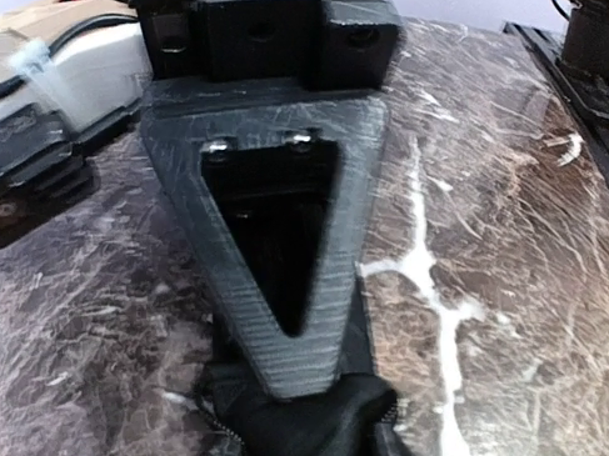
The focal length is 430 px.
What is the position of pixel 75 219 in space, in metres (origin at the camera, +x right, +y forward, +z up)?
(-0.104, 0.176, 0.004)

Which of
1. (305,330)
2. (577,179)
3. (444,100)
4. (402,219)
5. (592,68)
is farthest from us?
(592,68)

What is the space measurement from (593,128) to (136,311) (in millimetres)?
312

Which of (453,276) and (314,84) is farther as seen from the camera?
(453,276)

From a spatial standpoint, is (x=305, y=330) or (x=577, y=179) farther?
(x=577, y=179)

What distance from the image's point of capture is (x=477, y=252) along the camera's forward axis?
0.163 m

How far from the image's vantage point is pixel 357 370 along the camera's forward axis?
0.106 metres

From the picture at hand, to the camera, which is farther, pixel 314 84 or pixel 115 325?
pixel 115 325

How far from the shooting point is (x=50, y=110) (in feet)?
0.369

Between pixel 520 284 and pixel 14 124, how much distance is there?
0.184 m

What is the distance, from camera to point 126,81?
0.122 meters

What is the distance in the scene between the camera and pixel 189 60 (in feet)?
0.344

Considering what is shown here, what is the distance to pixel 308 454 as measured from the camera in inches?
3.39

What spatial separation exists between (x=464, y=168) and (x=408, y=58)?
6.81 inches

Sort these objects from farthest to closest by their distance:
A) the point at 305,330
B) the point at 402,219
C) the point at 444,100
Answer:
1. the point at 444,100
2. the point at 402,219
3. the point at 305,330

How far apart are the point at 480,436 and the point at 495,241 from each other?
0.087m

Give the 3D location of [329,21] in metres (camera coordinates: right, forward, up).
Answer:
(0.006, 0.090, 0.047)

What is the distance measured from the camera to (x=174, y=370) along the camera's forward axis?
0.123 meters

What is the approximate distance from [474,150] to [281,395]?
183 millimetres

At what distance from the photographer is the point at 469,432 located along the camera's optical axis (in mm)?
107

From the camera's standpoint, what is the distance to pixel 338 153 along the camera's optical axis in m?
0.108

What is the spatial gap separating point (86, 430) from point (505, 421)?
12.3 centimetres

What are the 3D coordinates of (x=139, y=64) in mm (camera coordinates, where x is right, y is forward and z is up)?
(-51, 121, 51)
